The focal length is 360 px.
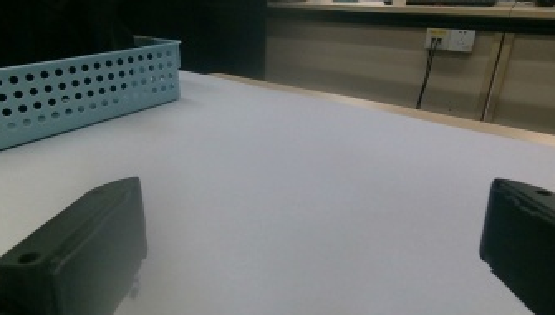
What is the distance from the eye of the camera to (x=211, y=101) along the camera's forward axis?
1.740 ft

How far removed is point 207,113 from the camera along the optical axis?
486 mm

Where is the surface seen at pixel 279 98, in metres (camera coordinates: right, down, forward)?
(0.002, -0.087, 0.540)

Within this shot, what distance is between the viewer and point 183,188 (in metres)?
0.312

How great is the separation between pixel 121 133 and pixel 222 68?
939 mm

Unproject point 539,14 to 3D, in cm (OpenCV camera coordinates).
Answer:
(83.7, -45.8, 115.0)

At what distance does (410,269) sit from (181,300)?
5.38 inches

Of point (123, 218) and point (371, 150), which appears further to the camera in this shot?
point (371, 150)

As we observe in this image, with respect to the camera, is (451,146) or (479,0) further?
(479,0)

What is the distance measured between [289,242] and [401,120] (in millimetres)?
275

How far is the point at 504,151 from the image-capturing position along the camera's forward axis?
1.203 feet

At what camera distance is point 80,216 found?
0.232ft

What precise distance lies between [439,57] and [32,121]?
140.1 cm

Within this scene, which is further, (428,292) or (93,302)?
(428,292)

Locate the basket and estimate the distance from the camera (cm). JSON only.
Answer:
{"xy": [53, 93], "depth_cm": 40.3}

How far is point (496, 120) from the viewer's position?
4.562 ft

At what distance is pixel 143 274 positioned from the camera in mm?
219

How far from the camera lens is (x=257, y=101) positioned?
52.6cm
